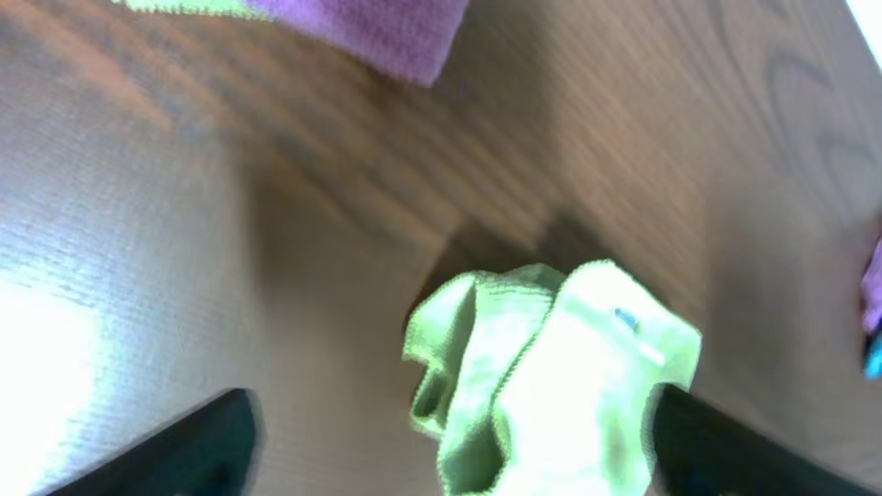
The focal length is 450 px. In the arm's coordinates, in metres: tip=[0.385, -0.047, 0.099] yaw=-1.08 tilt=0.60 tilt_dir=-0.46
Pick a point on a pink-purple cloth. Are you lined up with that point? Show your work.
Pink-purple cloth: pixel (396, 33)
Spot straight below the gripper: (318, 301)
Error right in the image ≈ 0.020 m
Error up in the image ≈ 0.101 m
Image right, in the arm's axes = (cos(yaw), sin(yaw)) = (cos(-1.08), sin(-1.08)) = (0.471, -0.882)
Image up, in the arm's axes = (-sin(yaw), cos(yaw)) = (0.882, 0.471)
Move = error right × image right + error up × image up = 0.020 × (0.471, -0.882) + 0.101 × (0.882, 0.471) = (0.099, 0.030) m
Goal = tip + move = (0.385, -0.047) + (0.099, 0.030) = (0.484, -0.017) m
Length of the move = √(0.099² + 0.030²) = 0.103 m
Lined up (within 0.02 m)? 0.103 ≥ 0.02, so no
